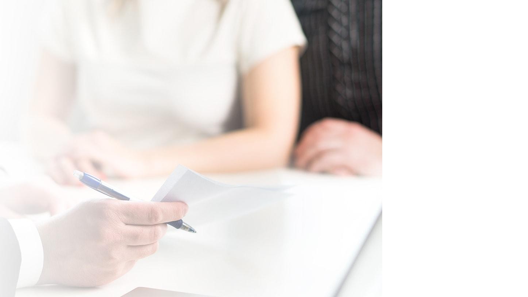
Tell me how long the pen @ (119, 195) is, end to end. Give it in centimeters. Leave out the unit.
13.0
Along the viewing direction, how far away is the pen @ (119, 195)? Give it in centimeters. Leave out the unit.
62.0
